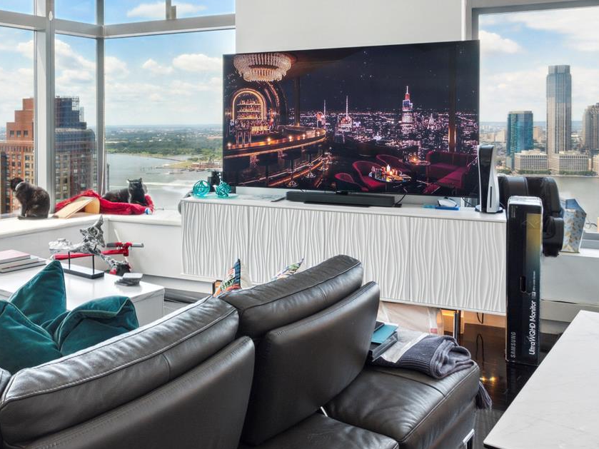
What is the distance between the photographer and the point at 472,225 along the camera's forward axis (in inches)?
166

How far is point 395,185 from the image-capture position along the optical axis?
4.56 meters

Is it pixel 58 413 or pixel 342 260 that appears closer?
pixel 58 413

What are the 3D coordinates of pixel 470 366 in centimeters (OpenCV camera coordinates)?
(59, 50, 265)

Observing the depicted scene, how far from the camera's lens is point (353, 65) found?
179 inches

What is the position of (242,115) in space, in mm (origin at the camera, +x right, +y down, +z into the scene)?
(-427, -807, 4858)

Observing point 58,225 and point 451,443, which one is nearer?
point 451,443

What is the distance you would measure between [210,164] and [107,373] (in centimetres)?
430

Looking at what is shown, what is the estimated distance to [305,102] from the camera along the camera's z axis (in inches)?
184

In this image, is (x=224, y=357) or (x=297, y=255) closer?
(x=224, y=357)

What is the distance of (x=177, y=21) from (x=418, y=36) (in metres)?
2.06

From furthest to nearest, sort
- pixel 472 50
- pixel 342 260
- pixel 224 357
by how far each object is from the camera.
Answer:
1. pixel 472 50
2. pixel 342 260
3. pixel 224 357

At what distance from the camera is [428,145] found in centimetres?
444

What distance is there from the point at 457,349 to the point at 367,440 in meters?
0.80

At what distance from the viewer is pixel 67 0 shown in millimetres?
5354

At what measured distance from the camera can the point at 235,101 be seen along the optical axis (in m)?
4.87

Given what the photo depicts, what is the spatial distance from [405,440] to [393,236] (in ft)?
7.89

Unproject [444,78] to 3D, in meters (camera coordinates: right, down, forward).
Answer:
(0.89, -0.94, 4.34)

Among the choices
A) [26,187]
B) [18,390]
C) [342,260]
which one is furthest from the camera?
[26,187]

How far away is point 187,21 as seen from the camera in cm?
538

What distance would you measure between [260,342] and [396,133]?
289 cm

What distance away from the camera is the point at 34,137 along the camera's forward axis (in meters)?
5.28

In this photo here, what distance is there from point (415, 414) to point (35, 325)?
1.16m
